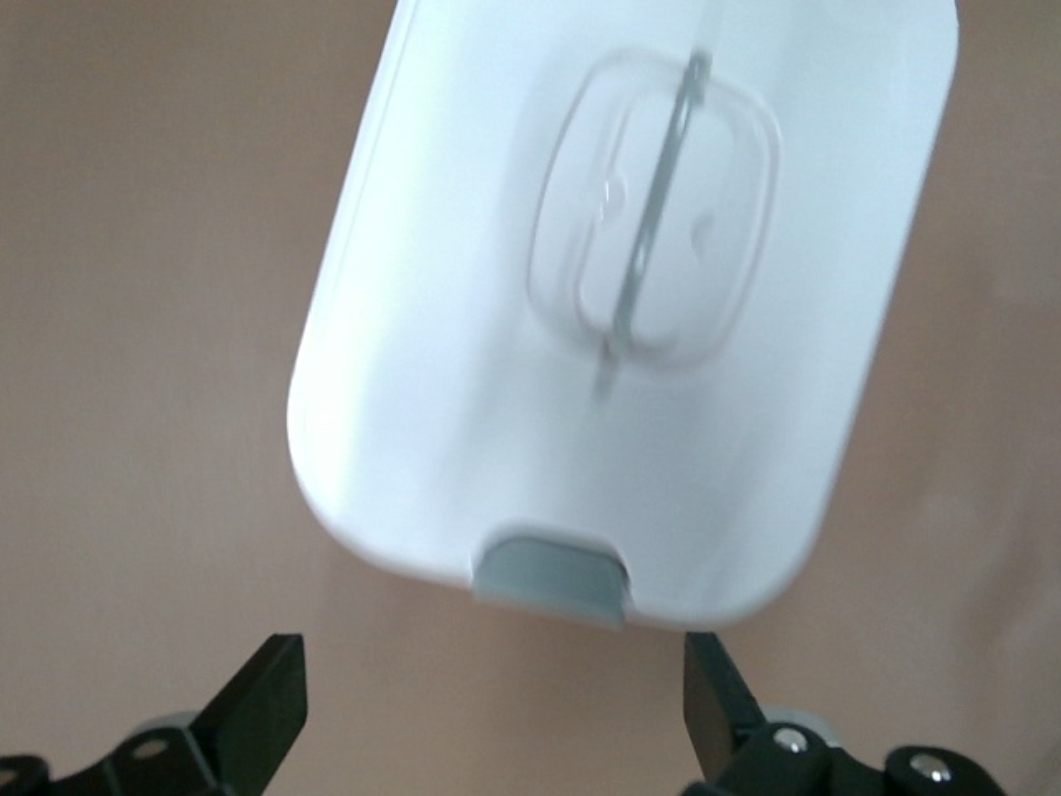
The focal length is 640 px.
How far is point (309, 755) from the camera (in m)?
0.40
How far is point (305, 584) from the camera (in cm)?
39.0
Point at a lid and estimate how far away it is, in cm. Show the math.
Location: (614, 256)
Edge pixels: (341, 197), (875, 338)
Apparent size = sqrt((875 - 341)**2 + (338 - 197)**2) = 552 px
Actual size ~ 23.8 cm
Distance = focal length * actual size / apparent size = 640 * 23.8 / 552 = 27.6 cm
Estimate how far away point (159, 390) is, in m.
0.36
